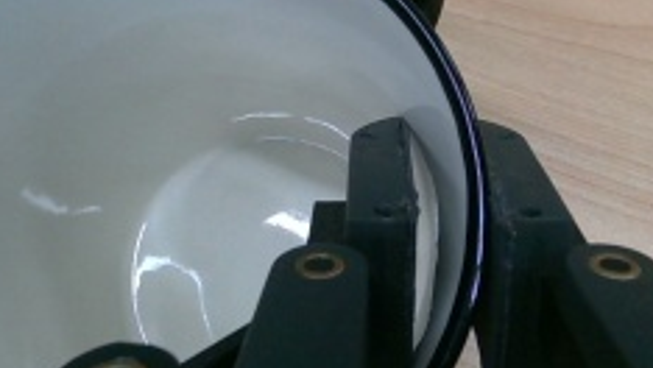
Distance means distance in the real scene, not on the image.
(1) How much is the distance from point (x=341, y=263) to point (x=113, y=26)? Roughly is fine.
Solution: about 2 inches
(2) How far from the camera would you say point (x=559, y=118) is? Roughly is fine.
Solution: about 7 inches
(3) At what distance from the camera does point (x=612, y=221) appear? Roughly is fine.
Solution: about 6 inches
(4) What's the distance to point (x=113, y=26) from the camera position? Roughly is fine.
Solution: about 4 inches
(5) Who's closer to the camera, point (x=584, y=4) or point (x=579, y=316)?
Solution: point (x=579, y=316)
(6) Does the gap between the lens and point (x=341, y=263) exceed 1 inch?
Solution: yes
